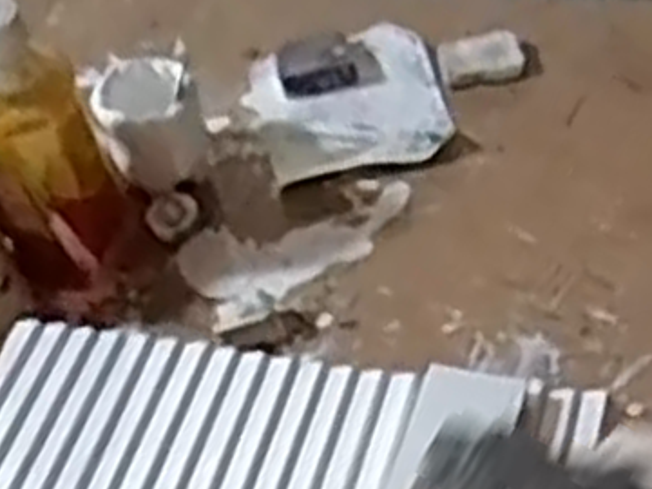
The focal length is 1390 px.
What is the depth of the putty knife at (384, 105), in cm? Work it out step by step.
Opposite edges: (246, 117), (529, 58)
Real size across the view ~ 18.9 cm
Size in pixels = sqrt((529 - 246)**2 + (117 - 58)**2) = 289 px
Depth = focal length * real size / size in pixels = 1390 * 18.9 / 289 = 90.9 cm
